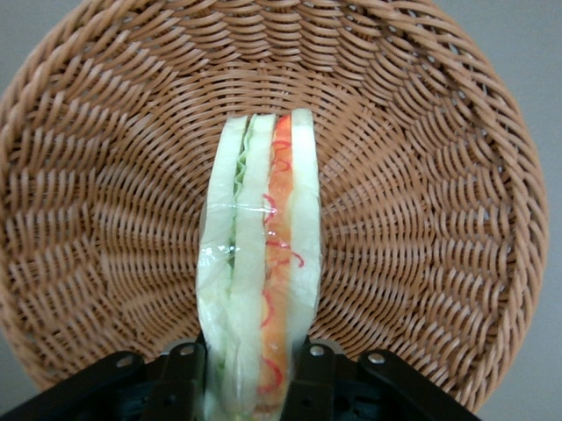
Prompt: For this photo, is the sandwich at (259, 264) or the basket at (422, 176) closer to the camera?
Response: sandwich

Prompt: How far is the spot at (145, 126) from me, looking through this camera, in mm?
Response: 206

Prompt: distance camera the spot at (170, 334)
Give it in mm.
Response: 230

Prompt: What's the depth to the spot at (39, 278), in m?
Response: 0.20

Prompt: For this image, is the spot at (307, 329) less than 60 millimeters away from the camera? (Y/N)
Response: N

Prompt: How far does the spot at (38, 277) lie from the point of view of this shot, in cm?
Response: 20

